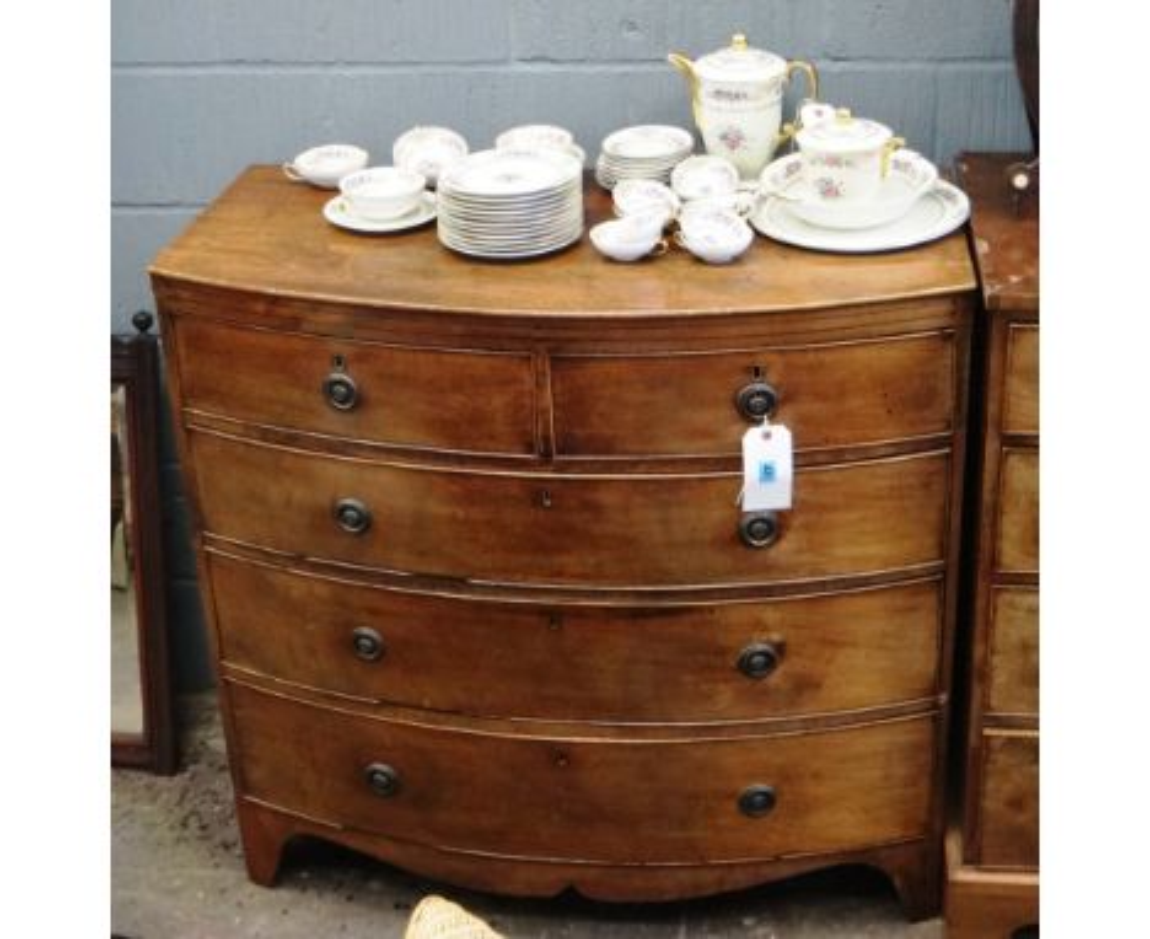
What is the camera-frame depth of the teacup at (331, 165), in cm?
274.6
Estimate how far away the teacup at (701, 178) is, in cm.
255.3
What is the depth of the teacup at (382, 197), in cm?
253.9
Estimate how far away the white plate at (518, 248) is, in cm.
240.2
